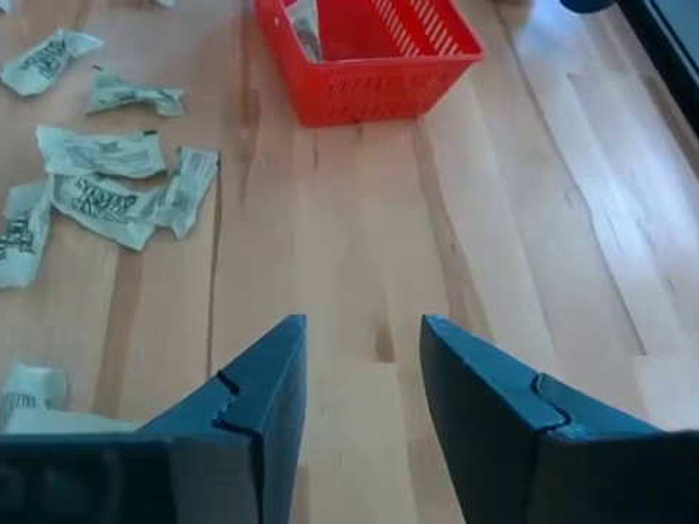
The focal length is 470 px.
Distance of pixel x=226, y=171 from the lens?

~10.2 in.

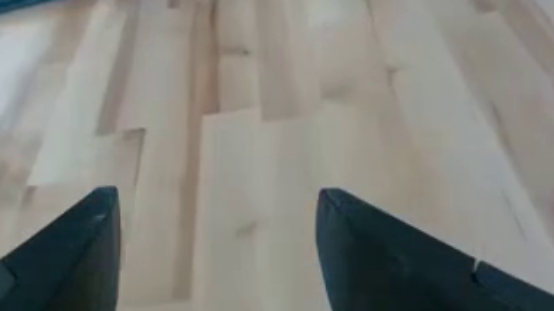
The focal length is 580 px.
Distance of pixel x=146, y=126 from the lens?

~16.6 in.

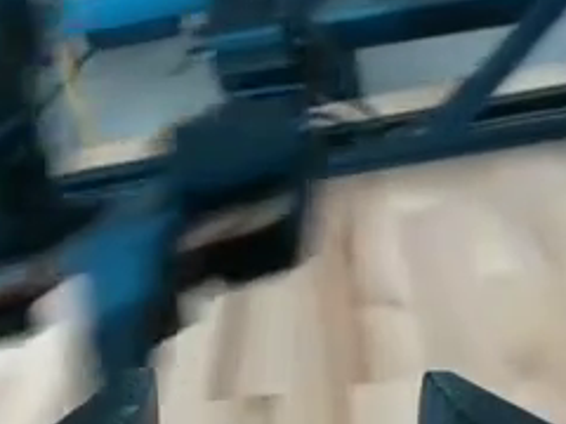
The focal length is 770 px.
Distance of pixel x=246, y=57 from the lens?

~24.2 in.

